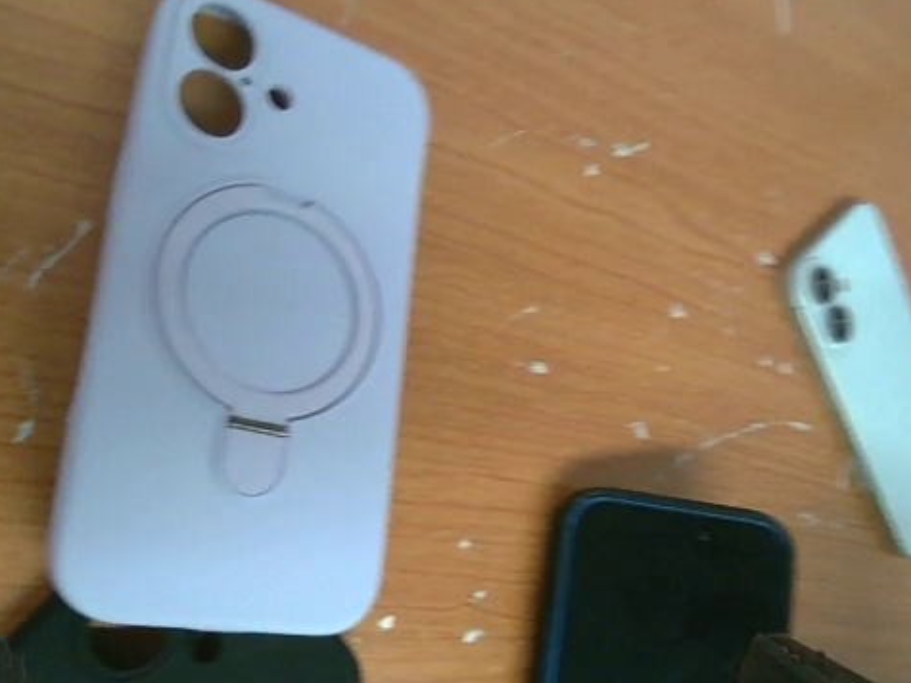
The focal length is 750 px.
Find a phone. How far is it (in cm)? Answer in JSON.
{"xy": [664, 588], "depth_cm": 24.2}
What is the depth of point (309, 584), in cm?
17.2
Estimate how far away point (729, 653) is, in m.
0.254
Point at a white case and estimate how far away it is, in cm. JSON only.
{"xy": [225, 488], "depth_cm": 16.4}
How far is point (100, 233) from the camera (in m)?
0.175
